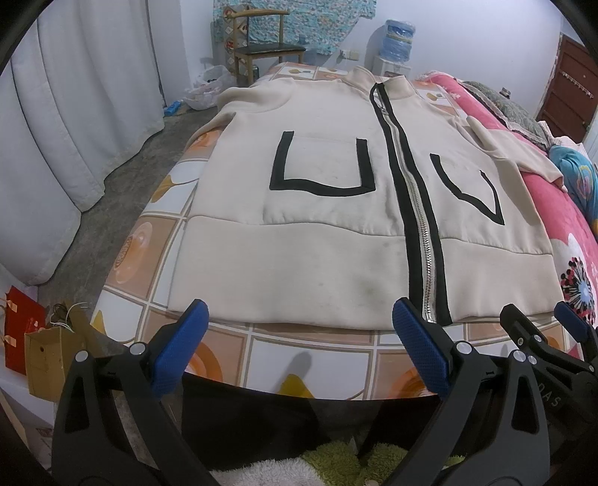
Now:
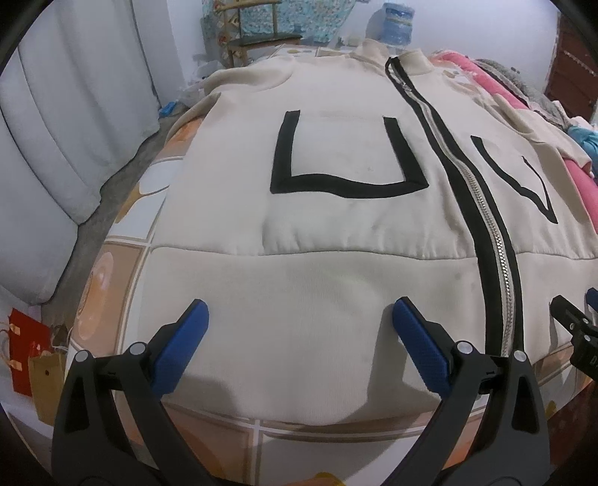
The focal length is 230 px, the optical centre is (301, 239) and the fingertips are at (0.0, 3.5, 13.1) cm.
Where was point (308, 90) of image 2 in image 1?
[302, 113]
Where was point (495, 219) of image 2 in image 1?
[425, 214]
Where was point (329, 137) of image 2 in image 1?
[311, 153]
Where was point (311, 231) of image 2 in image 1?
[291, 212]
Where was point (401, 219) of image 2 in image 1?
[349, 208]
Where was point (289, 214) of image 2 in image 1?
[279, 202]
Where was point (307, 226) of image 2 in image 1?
[289, 209]
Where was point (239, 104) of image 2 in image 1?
[248, 122]
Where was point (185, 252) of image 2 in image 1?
[213, 220]
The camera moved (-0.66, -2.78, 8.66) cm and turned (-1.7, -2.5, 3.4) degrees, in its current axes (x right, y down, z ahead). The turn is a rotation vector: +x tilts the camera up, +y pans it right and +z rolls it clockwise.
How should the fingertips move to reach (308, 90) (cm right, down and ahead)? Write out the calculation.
Same point in image 1: (302, 113)
Lens distortion: too large to triangulate
Depth ≈ 25.7 cm
Right of the camera ≈ 0.9 cm
Down from the camera ≈ -19.5 cm
From the fingertips = (right, down, depth) − fingertips = (0.9, -19.5, 25.7) − (0.0, 3.5, 13.1) = (0.9, -23.0, 12.6) cm
Is that point where the fingertips would close? no
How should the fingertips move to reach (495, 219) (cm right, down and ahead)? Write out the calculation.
Same point in image 1: (425, 214)
Lens distortion: too large to triangulate
Depth ≈ 13.7 cm
Right of the camera ≈ 15.7 cm
Down from the camera ≈ -1.6 cm
From the fingertips = (right, down, depth) − fingertips = (15.7, -1.6, 13.7) − (0.0, 3.5, 13.1) = (15.7, -5.1, 0.6) cm
Is that point where the fingertips would close? no
